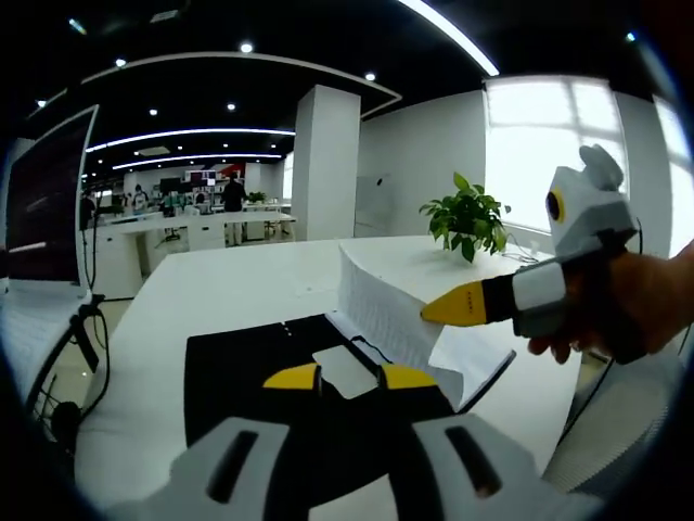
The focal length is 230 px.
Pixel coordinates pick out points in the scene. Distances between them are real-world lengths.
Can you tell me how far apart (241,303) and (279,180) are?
256.25 inches

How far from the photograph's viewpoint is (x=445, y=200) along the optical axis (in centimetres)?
91.8

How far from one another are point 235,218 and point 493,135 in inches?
122.68

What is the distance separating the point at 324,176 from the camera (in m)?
2.81

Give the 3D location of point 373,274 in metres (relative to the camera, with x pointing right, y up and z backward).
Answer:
(0.075, -0.042, -0.712)

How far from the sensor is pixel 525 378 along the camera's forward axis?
24.1 cm

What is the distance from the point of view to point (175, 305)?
0.41m

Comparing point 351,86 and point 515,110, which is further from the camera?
point 351,86

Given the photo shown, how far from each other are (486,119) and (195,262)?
9.882ft

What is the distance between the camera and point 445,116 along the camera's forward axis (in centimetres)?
243.3

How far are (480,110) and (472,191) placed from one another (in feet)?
7.12

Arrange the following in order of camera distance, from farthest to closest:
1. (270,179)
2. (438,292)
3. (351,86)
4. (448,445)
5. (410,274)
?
(270,179), (351,86), (410,274), (438,292), (448,445)

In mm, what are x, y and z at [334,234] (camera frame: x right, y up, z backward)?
(-208, 351, -3123)

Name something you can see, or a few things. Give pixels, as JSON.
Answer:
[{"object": "page", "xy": [380, 300]}]

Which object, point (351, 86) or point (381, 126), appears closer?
point (351, 86)

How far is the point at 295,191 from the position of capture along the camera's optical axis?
3042 millimetres

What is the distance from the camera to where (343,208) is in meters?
3.11

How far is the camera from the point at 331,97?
8.286 ft
